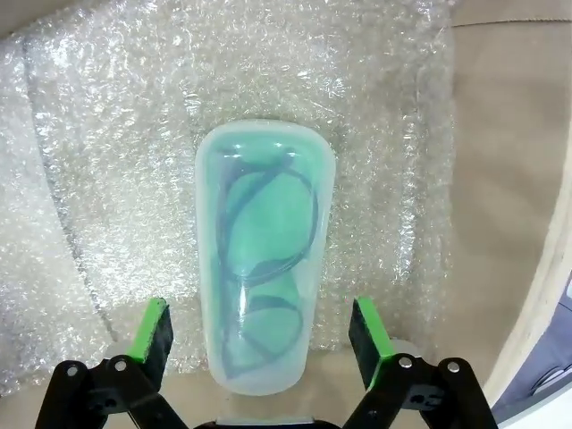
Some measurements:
Find the bubble wrap and give the pixel.
(108, 134)
Need the closer of the point at (465, 201) and the point at (135, 194) to the camera. Tell me briefly.
The point at (465, 201) is closer to the camera.
Say the depth of the point at (315, 48). Tell me briefly.
I'd estimate 13.4 cm.
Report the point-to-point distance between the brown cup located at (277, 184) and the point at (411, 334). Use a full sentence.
I'd need a view that shows the brown cup, and this one doesn't.
